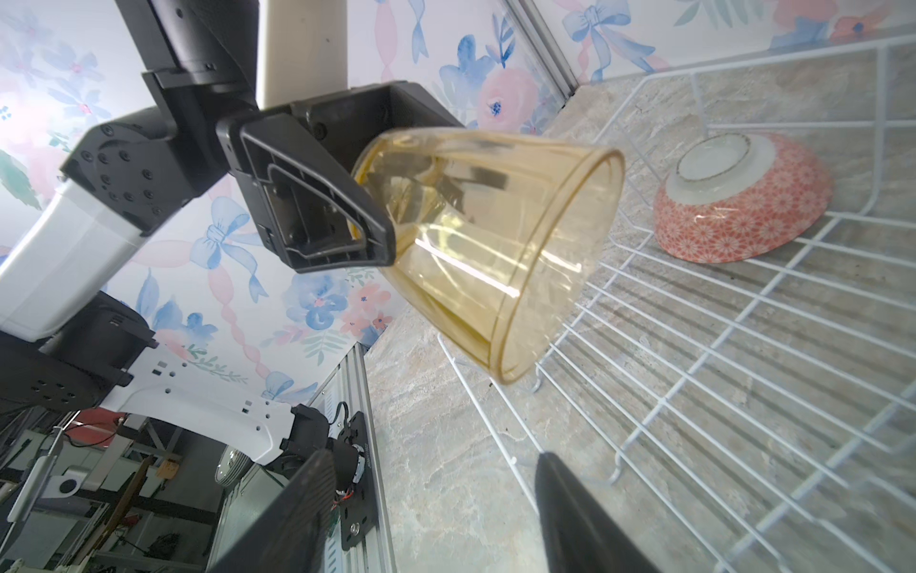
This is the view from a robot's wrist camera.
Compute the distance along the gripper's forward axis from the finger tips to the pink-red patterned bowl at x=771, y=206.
The fingertips would draw level with the pink-red patterned bowl at x=771, y=206 after a forward move of 0.170 metres.

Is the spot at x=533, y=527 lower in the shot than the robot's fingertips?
Yes.

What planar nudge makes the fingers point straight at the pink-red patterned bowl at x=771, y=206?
The end effector points straight at the pink-red patterned bowl at x=771, y=206 after shifting 0.251 metres to the right and 0.031 metres up.

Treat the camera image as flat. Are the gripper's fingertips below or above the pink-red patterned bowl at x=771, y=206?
In the camera image, the gripper's fingertips are below the pink-red patterned bowl at x=771, y=206.

